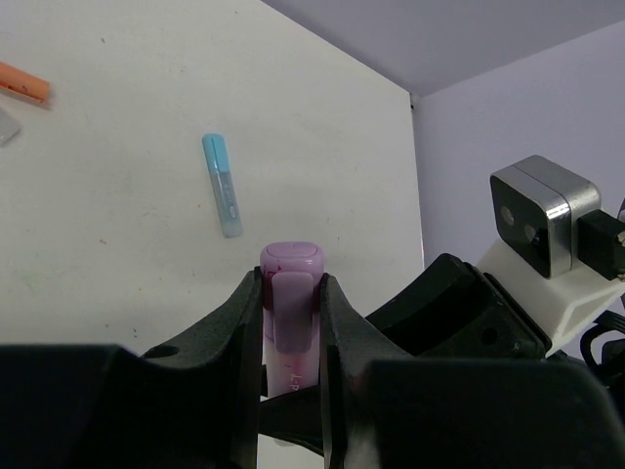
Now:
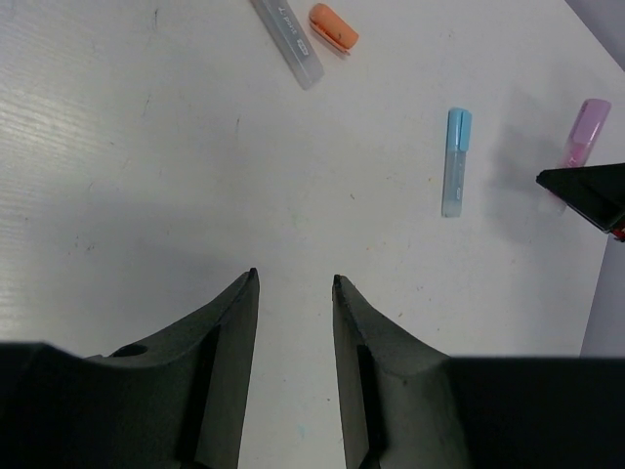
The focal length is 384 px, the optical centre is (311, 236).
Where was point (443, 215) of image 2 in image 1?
[225, 236]
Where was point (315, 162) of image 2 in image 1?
[40, 217]
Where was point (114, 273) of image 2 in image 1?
out of view
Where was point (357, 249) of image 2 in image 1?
[126, 293]
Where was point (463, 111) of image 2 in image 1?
[214, 136]
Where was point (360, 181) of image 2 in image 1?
[108, 224]
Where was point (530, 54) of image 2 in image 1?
[281, 74]
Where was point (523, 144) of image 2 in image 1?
[300, 153]
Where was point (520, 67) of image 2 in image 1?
[273, 87]
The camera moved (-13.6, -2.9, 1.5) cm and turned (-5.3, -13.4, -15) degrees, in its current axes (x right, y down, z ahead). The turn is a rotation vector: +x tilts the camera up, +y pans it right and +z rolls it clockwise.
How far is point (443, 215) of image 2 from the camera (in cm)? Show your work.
Match in image 1: (225, 236)
Lens distortion: small
Corrected for the turn = (225, 236) rotated by (5.3, 13.4, 15) degrees = (322, 191)
Disparity in x = 322 - 443 = -121 px
Pixels from centre = 322 - 311 = 11 px
Depth = (focal length * move right - pixels from centre * move ahead) / disparity = (384 * (-13.6) - 11 * 1.5) / (-121) = (-5222.4 - 16.5) / (-121) = -5238.9 / (-121) = 43.3 cm
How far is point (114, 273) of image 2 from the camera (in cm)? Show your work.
Match in image 1: out of view, so can't triangulate
Estimated depth ≈ 26.0 cm
